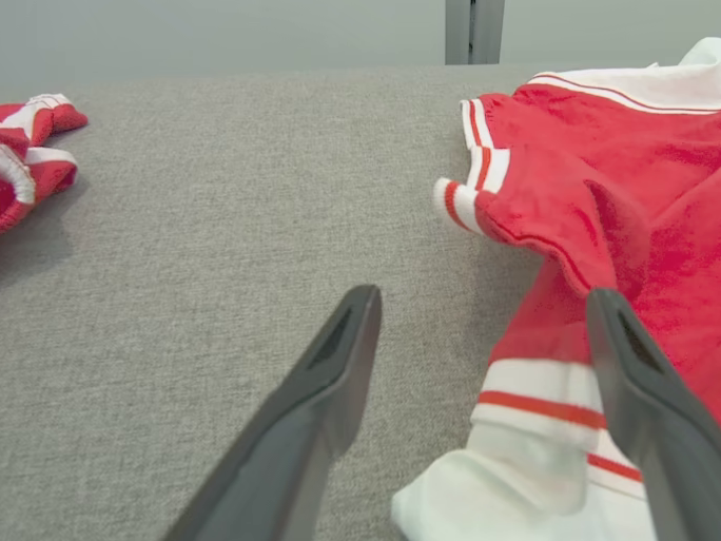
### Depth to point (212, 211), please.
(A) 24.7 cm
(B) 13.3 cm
(A) 24.7 cm

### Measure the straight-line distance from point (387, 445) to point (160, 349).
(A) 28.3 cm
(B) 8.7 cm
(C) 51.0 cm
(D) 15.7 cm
(B) 8.7 cm

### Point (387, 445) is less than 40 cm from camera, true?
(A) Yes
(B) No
(A) Yes

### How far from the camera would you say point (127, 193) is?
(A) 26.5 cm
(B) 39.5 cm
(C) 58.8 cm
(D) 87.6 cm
(A) 26.5 cm

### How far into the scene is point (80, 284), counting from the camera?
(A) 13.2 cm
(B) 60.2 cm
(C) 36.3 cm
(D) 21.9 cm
(D) 21.9 cm

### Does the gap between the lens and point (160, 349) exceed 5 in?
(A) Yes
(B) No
(A) Yes

